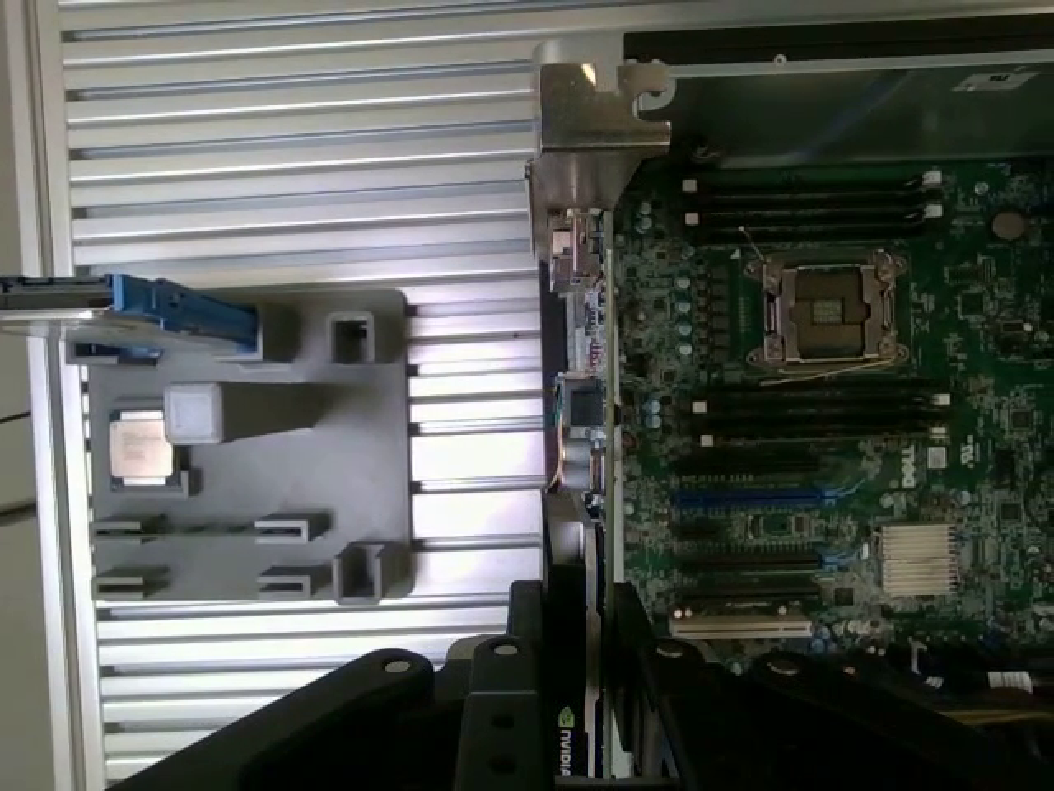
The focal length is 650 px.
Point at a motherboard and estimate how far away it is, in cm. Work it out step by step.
Pixel: (835, 333)
Endpoints: (832, 167), (832, 651)
Apparent span = 651 - 167 = 484 px
Actual span: about 30.4 cm
Depth = focal length * actual span / apparent span = 650 * 30.4 / 484 = 40.8 cm
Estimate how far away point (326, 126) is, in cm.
43.4
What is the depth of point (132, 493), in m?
0.429
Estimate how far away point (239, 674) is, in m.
0.448
